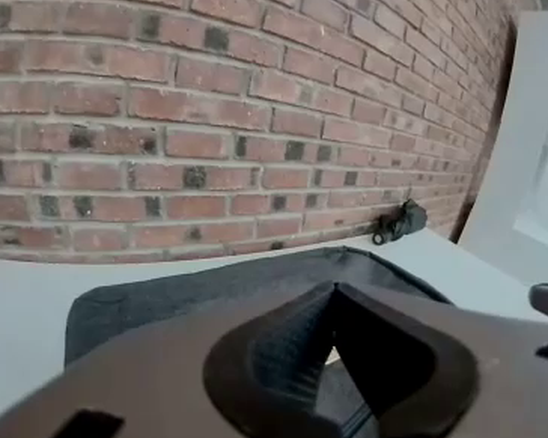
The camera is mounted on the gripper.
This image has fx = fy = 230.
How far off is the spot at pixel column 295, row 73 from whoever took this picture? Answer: 37.0 cm.
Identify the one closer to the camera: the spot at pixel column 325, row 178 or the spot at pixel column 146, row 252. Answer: The spot at pixel column 146, row 252 is closer to the camera.
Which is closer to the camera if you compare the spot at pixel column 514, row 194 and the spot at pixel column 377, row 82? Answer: The spot at pixel column 377, row 82, I think.
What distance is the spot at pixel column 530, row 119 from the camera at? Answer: 57.0 cm, roughly.
